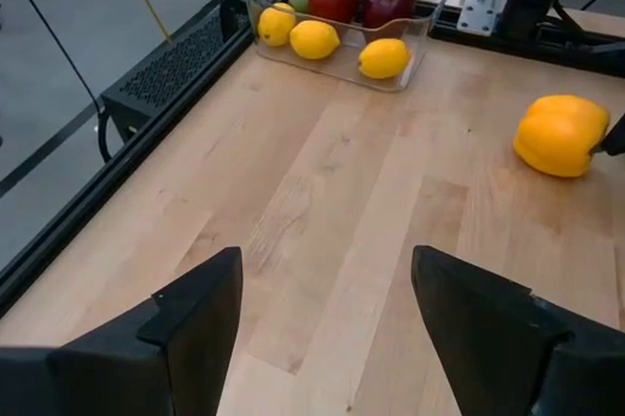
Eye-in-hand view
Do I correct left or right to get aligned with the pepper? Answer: right
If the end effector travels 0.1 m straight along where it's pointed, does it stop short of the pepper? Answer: yep
